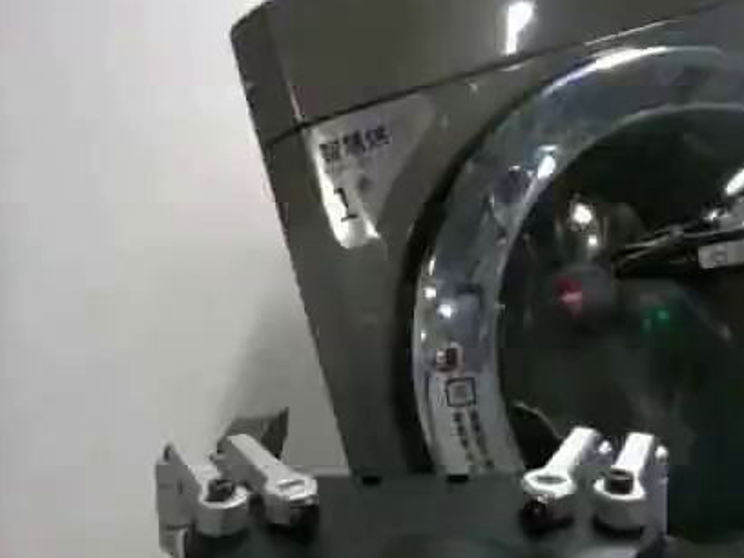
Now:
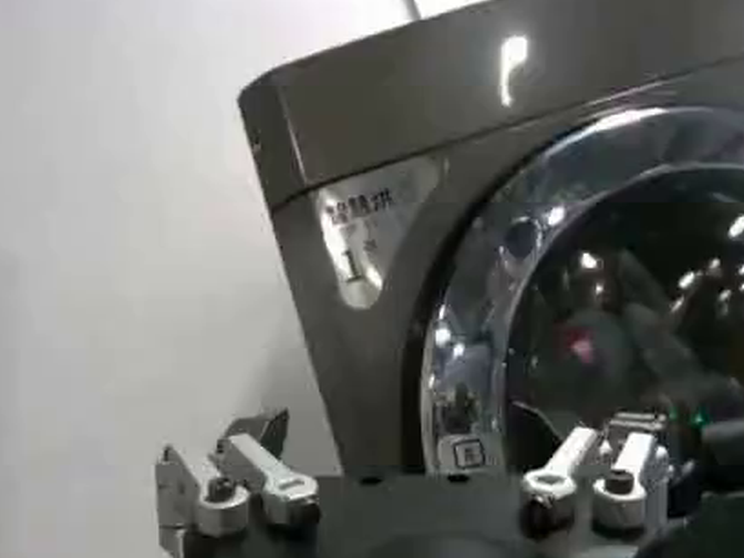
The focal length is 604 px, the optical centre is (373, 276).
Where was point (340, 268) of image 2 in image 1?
[333, 207]
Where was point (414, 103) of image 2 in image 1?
[411, 39]
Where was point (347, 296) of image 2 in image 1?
[340, 235]
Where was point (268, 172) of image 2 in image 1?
[261, 109]
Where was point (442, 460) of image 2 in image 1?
[433, 401]
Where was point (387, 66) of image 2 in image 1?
[384, 0]
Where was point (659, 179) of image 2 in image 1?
[659, 121]
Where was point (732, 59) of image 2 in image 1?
[739, 0]
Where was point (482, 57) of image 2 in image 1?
out of view
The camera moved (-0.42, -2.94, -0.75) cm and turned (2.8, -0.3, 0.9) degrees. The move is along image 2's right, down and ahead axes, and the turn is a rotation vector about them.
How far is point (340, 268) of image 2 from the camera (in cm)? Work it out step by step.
Match in image 1: (333, 207)
Lens distortion: small
Corrected for the turn = (333, 207) rotated by (-2.8, 0.3, -0.9) degrees = (336, 237)
Shift in y = 237 - 268 = -31 px
Pixels from centre = 237 - 276 = -39 px
Depth = (focal length * move down - pixels from centre * move ahead) / shift = (604 * (-2.94) - (-39) * (-0.75)) / (-31) = (-1775.76 - 29.25) / (-31) = -1805.01 / (-31) = 58.2 cm
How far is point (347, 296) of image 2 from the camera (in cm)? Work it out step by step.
Match in image 1: (340, 235)
Lens distortion: small
Corrected for the turn = (340, 235) rotated by (-2.8, 0.3, -0.9) degrees = (343, 265)
Shift in y = 265 - 296 = -31 px
Pixels from centre = 265 - 276 = -11 px
Depth = (focal length * move down - pixels from centre * move ahead) / shift = (604 * (-2.94) - (-11) * (-0.75)) / (-31) = (-1775.76 - 8.25) / (-31) = -1784.01 / (-31) = 57.5 cm
